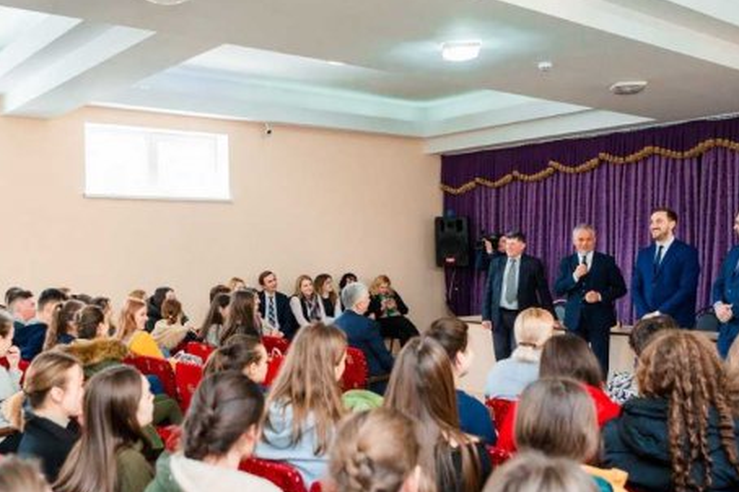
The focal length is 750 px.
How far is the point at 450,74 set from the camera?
237 inches

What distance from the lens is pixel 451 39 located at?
16.0 feet

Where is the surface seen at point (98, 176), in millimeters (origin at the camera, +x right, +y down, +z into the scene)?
(-2760, -709, 7409)

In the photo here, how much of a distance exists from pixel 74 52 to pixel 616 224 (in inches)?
241

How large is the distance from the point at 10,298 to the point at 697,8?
5124 millimetres

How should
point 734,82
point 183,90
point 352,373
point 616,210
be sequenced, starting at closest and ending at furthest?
point 352,373, point 734,82, point 183,90, point 616,210

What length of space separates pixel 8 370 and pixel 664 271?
4565mm

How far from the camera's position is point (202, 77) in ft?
24.8

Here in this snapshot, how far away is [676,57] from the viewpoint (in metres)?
5.28

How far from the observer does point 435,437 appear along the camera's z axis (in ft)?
7.40

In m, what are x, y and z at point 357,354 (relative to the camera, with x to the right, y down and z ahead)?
(-0.08, 0.67, 4.59)

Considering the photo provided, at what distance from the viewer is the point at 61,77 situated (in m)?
5.47

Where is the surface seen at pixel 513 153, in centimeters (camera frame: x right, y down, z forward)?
(179, -115, 976)

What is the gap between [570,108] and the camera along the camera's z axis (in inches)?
322

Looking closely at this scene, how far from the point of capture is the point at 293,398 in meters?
2.68

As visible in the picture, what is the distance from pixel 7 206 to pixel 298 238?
337 cm

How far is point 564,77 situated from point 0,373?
176 inches

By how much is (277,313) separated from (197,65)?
2.69m

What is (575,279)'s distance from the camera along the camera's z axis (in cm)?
621

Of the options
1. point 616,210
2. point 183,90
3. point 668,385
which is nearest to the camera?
point 668,385

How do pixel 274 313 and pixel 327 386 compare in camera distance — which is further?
pixel 274 313

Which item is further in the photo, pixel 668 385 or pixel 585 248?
pixel 585 248
